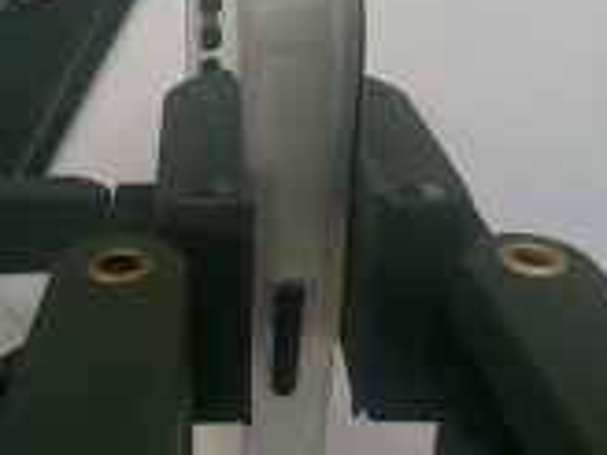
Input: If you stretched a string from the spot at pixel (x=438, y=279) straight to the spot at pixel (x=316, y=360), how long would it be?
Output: 2.0 cm
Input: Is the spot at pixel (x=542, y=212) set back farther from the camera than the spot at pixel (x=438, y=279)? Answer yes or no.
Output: yes
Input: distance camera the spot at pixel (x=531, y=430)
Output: 6.5 cm
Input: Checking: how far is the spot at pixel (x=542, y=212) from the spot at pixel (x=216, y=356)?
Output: 15.9 cm
